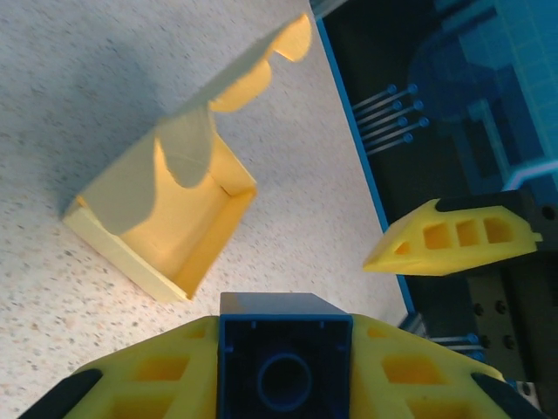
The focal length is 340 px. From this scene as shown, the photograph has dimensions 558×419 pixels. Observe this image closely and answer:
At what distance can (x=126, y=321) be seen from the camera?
0.26 metres

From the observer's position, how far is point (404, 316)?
675 millimetres

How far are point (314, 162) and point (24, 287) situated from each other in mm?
428

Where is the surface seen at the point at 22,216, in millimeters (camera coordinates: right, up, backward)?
(-176, -5, -231)

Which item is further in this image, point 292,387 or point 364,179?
point 364,179

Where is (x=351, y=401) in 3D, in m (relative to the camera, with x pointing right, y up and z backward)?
(0.016, -0.041, -0.073)

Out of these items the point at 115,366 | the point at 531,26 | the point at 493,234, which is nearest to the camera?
the point at 115,366

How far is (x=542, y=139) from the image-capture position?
58.2 centimetres

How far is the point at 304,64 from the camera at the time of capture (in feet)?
2.08

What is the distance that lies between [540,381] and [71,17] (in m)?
0.42

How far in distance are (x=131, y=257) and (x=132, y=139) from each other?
0.13 meters

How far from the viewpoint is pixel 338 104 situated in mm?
708

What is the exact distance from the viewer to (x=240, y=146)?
428mm

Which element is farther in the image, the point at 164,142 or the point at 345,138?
the point at 345,138

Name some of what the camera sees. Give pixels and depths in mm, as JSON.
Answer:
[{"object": "paper box", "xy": [166, 229], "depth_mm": 312}, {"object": "small dark blue cube", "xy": [285, 360], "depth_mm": 79}]

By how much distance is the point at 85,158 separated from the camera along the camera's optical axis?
0.28 m

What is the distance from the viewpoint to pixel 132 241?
0.930 feet

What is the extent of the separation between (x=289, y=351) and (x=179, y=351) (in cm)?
2.4
